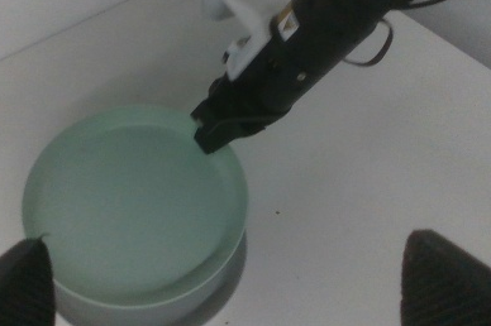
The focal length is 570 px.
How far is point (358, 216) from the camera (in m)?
0.574
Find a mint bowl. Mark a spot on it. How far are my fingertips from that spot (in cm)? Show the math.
Where the fingertips would meet: pixel (231, 271), depth ≈ 11.9 cm
Mint bowl: pixel (134, 201), depth ≈ 49.7 cm
Ahead = object depth − fingertip depth = 49.7 − 11.9 = 37.8 cm
Right of the fingertips ≈ -7.2 cm
Down from the fingertips ≈ 3.0 cm
Straight-line distance = √(ahead² + right² + down²) = √(37.8² + (-7.2)² + 3.0²) = 38.6 cm
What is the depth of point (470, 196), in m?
0.601
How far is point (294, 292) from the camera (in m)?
0.517
